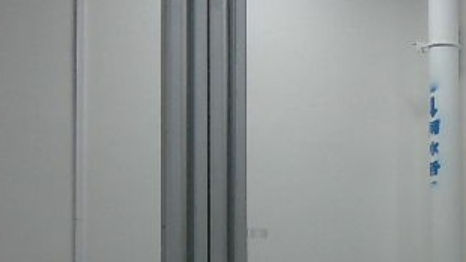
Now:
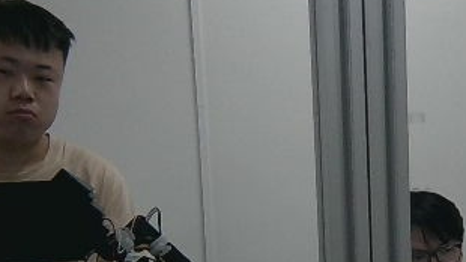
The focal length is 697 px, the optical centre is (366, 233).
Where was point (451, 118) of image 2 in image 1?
[332, 237]
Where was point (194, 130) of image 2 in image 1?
[69, 242]
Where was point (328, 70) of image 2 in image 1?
[173, 188]
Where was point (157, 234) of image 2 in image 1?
out of view
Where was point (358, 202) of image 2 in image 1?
out of view
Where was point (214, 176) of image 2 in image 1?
out of view
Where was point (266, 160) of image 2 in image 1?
out of view
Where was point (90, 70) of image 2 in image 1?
out of view
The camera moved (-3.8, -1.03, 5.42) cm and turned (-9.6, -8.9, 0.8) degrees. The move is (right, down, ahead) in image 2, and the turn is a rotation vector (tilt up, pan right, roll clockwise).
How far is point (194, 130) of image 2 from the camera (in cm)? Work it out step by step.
Same point in image 1: (69, 242)
Lens distortion: small
With the camera's turn undone = (69, 242) rotated by (9.6, 8.9, -0.8) degrees = (187, 130)
Disparity in x = 187 - 194 = -7 px, too small to triangulate
Depth: about 237.1 cm
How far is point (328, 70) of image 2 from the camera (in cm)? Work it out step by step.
Same point in image 1: (173, 188)
Lens distortion: small
With the camera's turn undone = (173, 188) rotated by (9.6, 8.9, -0.8) degrees = (281, 73)
Disparity in x = 281 - 328 = -47 px
Pixels from centre = 281 - 366 = -85 px
Depth = (focal length * move right - pixels from centre * move ahead) / disparity = (697 * (-3.8) - (-85) * 5.42) / (-47) = (-2648.6 - (-460.7)) / (-47) = -2187.9 / (-47) = 46.6 cm
